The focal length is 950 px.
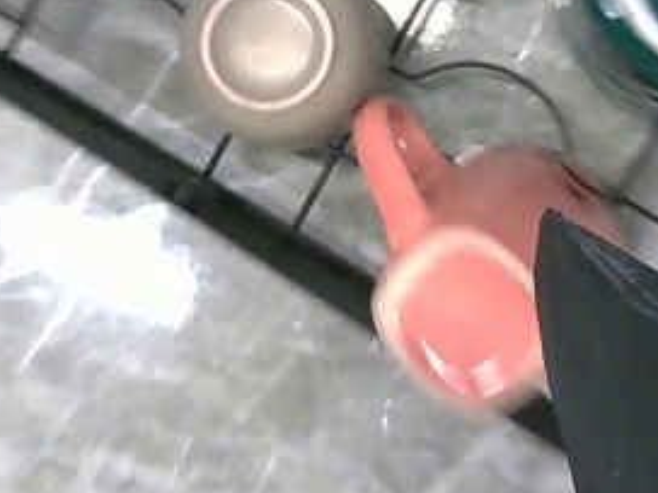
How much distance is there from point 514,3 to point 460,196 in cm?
11.4

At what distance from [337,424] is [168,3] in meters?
0.17

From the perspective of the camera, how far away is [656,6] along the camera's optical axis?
0.741ft

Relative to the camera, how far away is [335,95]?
279 millimetres

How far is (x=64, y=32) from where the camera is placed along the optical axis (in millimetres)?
367

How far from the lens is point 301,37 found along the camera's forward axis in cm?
27.3

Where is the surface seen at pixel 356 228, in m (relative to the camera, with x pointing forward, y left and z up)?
(0.359, -0.010, 0.007)

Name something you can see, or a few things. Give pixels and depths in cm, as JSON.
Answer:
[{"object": "olive-brown mug", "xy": [284, 42], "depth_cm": 27.4}]

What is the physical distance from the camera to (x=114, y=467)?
390 millimetres

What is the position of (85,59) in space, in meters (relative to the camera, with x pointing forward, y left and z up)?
(0.367, 0.096, 0.074)

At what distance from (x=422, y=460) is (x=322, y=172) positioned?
0.11 meters

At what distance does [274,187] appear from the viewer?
0.36 meters

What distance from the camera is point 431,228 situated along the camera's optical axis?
24.7cm

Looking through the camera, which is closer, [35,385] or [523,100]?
[523,100]

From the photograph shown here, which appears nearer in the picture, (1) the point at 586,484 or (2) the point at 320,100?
(1) the point at 586,484

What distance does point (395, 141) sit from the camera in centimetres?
27.3

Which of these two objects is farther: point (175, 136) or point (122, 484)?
point (122, 484)
